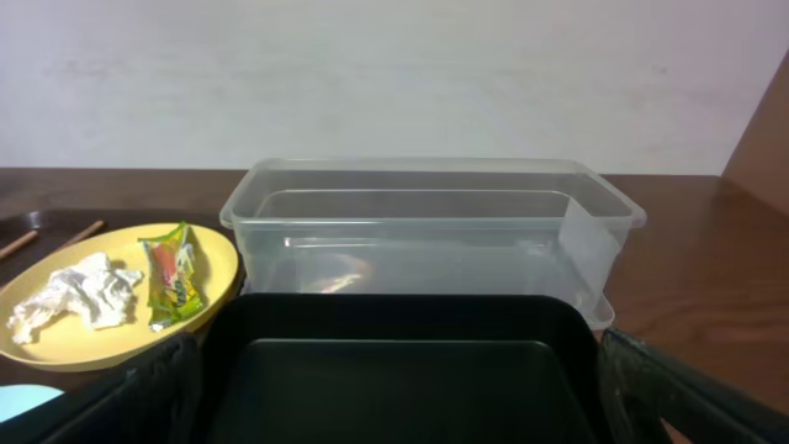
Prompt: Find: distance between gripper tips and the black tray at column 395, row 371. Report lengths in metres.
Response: 0.210 meters away.

